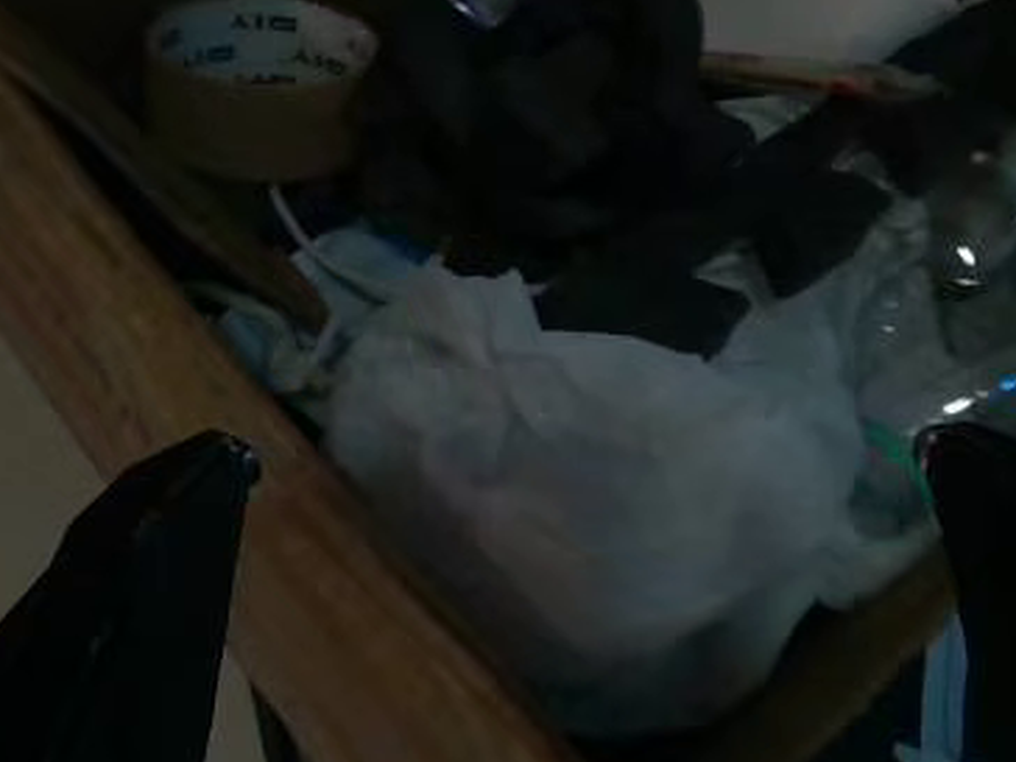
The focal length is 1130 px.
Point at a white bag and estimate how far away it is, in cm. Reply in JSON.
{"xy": [629, 517], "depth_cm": 21.3}
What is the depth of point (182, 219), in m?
0.280
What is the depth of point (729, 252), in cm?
27.1
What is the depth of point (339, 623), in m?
0.239
